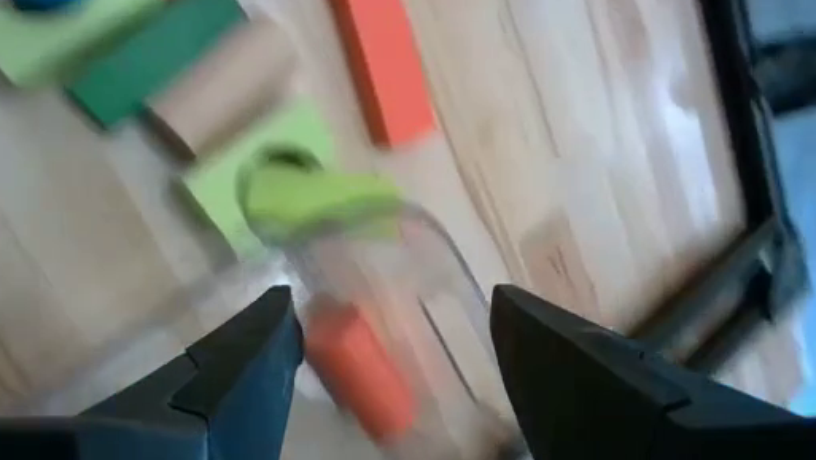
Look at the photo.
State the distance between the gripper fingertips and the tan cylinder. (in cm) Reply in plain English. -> 13 cm away.
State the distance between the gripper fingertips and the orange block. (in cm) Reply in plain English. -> 13 cm away.
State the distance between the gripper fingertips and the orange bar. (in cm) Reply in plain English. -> 17 cm away.
